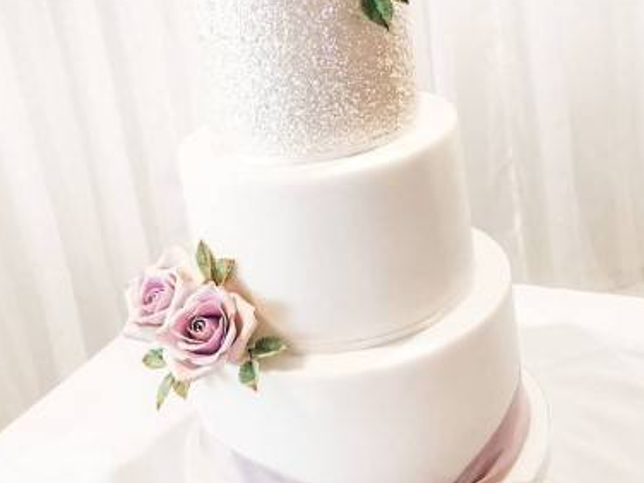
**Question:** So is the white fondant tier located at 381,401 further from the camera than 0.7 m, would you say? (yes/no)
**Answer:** yes

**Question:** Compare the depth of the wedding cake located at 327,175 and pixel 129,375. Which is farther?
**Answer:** pixel 129,375

